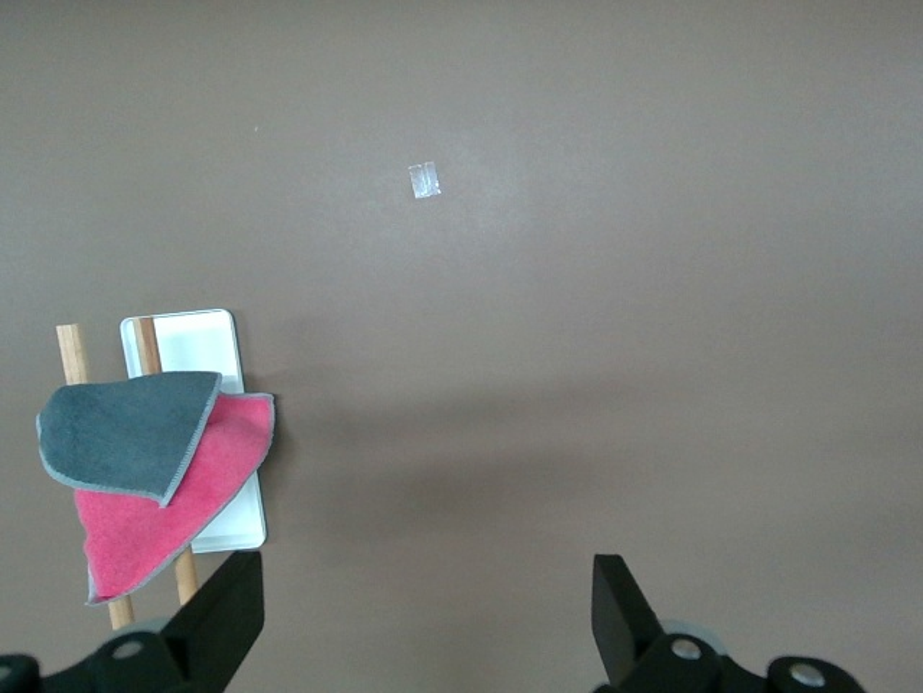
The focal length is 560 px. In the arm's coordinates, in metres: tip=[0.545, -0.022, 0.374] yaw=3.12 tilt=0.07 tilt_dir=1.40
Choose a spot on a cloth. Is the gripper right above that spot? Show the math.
Cloth: pixel (123, 436)
Going straight down, the gripper lands at: (459, 356)
Offset right in the image ≈ -0.252 m
Offset up in the image ≈ -0.036 m
Image right, in the arm's axes = (cos(yaw), sin(yaw)) = (cos(3.12), sin(3.12)) = (-1.000, 0.022)
Image up, in the arm's axes = (-sin(yaw), cos(yaw)) = (-0.022, -1.000)
Move = offset right · image right + offset up · image up = -0.252 · (-1.000, 0.022) + (-0.036) · (-0.022, -1.000) = (0.253, 0.030) m
Target = tip + move = (0.545, -0.022) + (0.253, 0.030) = (0.798, 0.008) m
Length of the move = √(0.253² + 0.030²) = 0.255 m
Lined up (within 0.02 m)? 0.255 ≥ 0.02, so no
